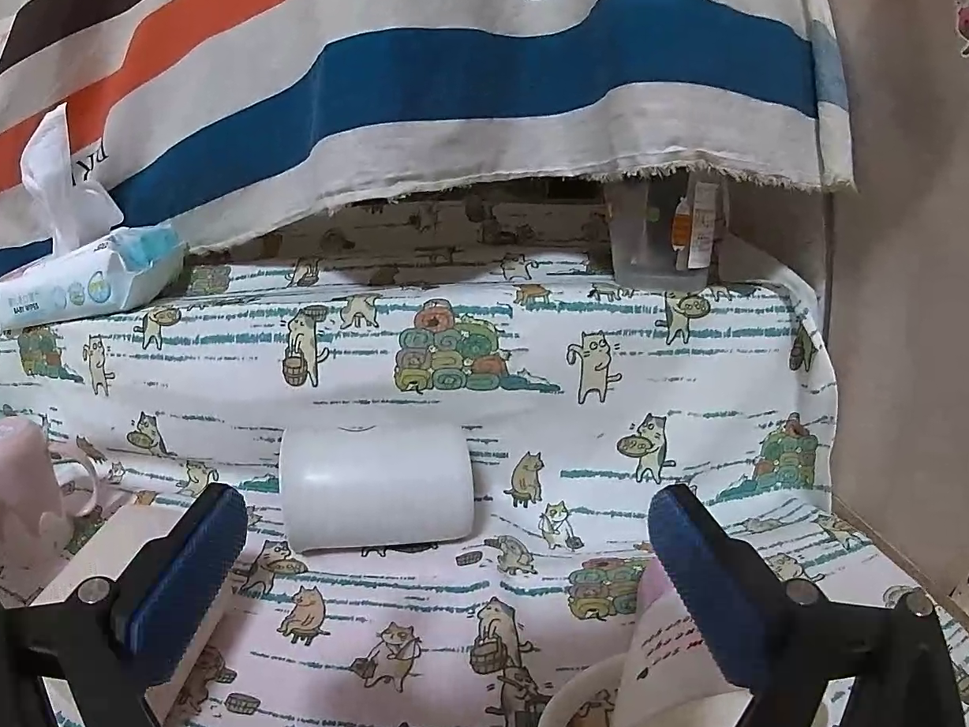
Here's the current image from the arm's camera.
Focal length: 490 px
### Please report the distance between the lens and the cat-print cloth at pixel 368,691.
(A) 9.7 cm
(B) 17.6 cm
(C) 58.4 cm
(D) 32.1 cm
(B)

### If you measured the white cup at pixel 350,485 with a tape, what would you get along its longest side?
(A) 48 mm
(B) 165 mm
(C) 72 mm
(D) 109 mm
(D)

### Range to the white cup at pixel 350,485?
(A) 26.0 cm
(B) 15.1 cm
(A)

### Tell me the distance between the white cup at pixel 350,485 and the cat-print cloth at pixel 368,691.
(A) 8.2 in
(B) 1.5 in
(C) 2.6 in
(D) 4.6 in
(D)

